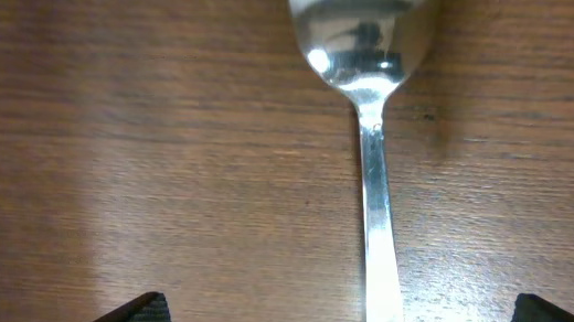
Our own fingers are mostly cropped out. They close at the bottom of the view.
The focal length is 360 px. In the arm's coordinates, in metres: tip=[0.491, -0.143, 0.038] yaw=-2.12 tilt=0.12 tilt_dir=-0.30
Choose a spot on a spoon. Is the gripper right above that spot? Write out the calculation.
Spoon: pixel (363, 21)
Spot straight below the gripper: (340, 235)
Gap right in the picture ≈ 0.007 m
Gap up in the picture ≈ 0.073 m
Picture right, in the arm's axes = (cos(yaw), sin(yaw)) = (cos(-2.12), sin(-2.12)) = (-0.522, -0.853)
Picture up, in the arm's axes = (-sin(yaw), cos(yaw)) = (0.853, -0.522)
Move = gap right × picture right + gap up × picture up = 0.007 × (-0.522, -0.853) + 0.073 × (0.853, -0.522) = (0.059, -0.044) m
Target = tip + move = (0.491, -0.143) + (0.059, -0.044) = (0.550, -0.187) m
Length of the move = √(0.059² + (-0.044)²) = 0.074 m
Lined up (within 0.02 m)? 0.074 ≥ 0.02, so no
